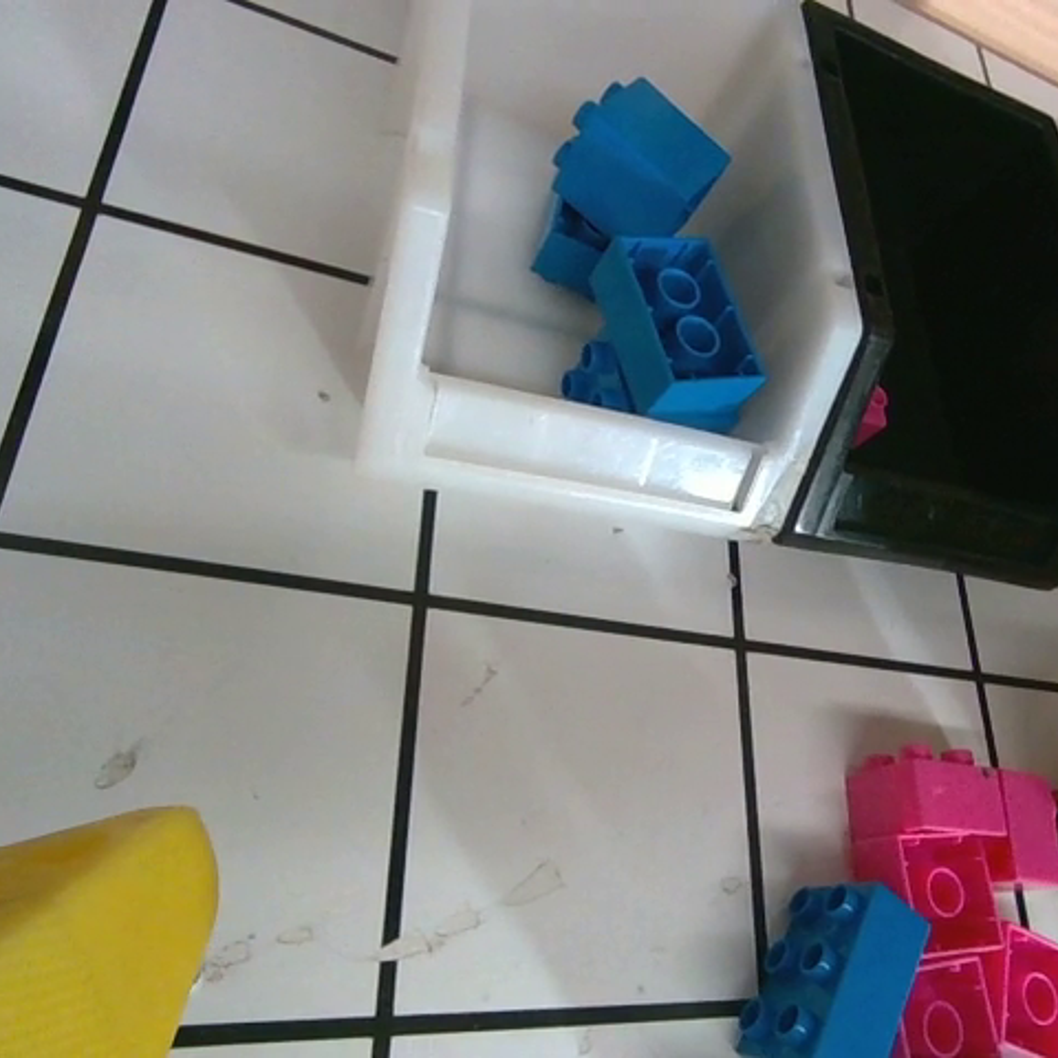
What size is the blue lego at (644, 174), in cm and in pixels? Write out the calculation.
True size ~ 4.4 cm
Endpoints: (576, 114), (689, 213)
Size in pixels = sqrt((689 - 576)**2 + (213 - 114)**2) = 150 px
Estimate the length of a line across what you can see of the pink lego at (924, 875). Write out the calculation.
True size ~ 3.0 cm
Endpoints: (921, 834), (931, 952)
Size in pixels = sqrt((931 - 921)**2 + (952 - 834)**2) = 118 px
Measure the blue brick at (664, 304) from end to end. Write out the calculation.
True size ~ 5.2 cm
Endpoints: (638, 239), (708, 413)
Size in pixels = sqrt((708 - 638)**2 + (413 - 239)**2) = 188 px
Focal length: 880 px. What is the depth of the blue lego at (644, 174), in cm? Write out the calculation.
Distance from the camera = focal length * true size / size in pixels = 880 * 4.4 / 150 = 25.8 cm
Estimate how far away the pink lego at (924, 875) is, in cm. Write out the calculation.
Distance from the camera = focal length * true size / size in pixels = 880 * 3.0 / 118 = 22.4 cm
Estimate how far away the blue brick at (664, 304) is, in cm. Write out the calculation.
Distance from the camera = focal length * true size / size in pixels = 880 * 5.2 / 188 = 24.3 cm
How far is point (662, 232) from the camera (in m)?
0.266
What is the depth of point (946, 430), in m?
0.351
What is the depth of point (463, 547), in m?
0.244
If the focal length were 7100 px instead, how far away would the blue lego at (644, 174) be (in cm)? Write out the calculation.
Distance from the camera = focal length * true size / size in pixels = 7100 * 4.4 / 150 = 208.3 cm
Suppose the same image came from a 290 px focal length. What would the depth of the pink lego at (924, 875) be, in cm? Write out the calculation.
Distance from the camera = focal length * true size / size in pixels = 290 * 3.0 / 118 = 7.4 cm
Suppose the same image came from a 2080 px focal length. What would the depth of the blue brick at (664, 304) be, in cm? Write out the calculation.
Distance from the camera = focal length * true size / size in pixels = 2080 * 5.2 / 188 = 57.5 cm
